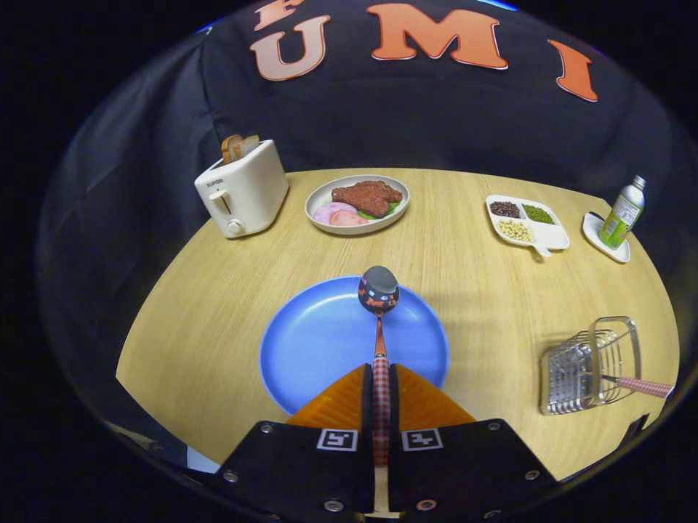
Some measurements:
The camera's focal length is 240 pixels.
Looking through the camera, the blue plate at <317, 341> is about 0.255 m away.
Going straight from the blue plate at <317, 341> to the white toaster at <242, 190> covers 0.313 m.
Measured from the camera, the white toaster at <242, 190> is 0.374 m away.
